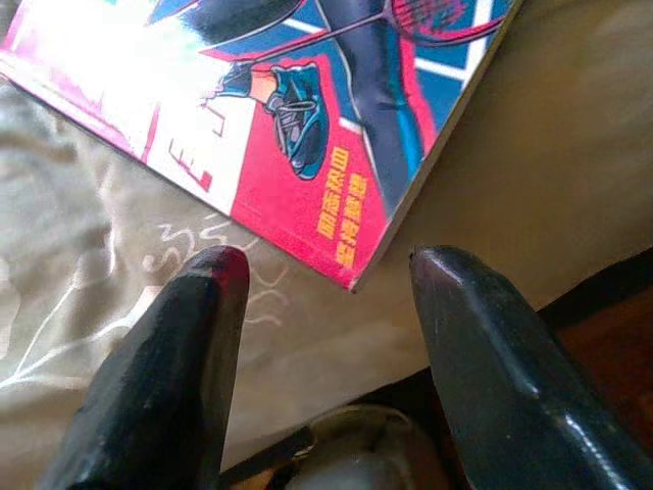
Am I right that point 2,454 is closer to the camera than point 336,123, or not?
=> nope
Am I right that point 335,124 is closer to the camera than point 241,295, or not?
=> nope
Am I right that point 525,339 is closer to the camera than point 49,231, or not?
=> yep
